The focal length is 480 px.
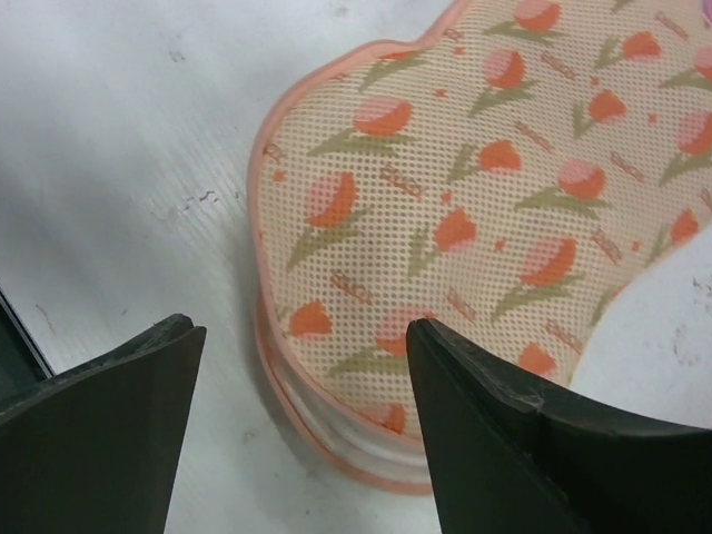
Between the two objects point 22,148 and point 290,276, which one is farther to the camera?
point 22,148

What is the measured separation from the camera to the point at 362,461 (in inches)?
9.73

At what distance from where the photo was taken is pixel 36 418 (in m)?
0.07

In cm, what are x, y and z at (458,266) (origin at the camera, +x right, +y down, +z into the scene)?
(4.7, 0.0, 22.7)

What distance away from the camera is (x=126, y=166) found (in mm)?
241

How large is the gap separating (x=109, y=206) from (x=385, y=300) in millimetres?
147

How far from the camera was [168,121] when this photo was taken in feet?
0.82

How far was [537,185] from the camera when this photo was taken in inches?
9.34

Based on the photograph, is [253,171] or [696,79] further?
[696,79]

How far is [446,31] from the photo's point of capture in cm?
25.5

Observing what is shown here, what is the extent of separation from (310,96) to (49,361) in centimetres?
17.6

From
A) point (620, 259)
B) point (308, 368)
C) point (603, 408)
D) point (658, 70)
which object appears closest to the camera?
point (603, 408)

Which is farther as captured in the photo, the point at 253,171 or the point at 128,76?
the point at 128,76

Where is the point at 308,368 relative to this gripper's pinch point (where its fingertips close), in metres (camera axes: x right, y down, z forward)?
(-0.003, 0.025, 0.054)

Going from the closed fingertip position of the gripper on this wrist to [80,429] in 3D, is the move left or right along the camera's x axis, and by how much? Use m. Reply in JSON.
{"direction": "left", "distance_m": 0.025}

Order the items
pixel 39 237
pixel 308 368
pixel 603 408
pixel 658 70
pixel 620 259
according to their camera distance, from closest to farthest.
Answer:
pixel 603 408 → pixel 308 368 → pixel 39 237 → pixel 620 259 → pixel 658 70

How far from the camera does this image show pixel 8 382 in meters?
0.21

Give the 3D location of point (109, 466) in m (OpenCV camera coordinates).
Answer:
(-0.043, 0.035, 0.080)

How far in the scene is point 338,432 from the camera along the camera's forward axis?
24.0cm

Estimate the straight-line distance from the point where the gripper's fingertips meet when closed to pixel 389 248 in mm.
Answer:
81

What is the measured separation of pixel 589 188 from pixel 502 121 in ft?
0.17

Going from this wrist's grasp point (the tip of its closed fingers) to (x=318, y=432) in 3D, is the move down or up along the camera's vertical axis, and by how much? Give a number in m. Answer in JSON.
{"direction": "down", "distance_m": 0.063}

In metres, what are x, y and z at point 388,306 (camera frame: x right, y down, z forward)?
(0.014, 0.017, 0.214)

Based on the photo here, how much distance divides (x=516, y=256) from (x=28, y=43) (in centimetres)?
27.4

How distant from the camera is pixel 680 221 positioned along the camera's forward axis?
26.4 centimetres

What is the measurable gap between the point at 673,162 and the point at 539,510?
0.26m

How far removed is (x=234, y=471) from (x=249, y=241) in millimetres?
115
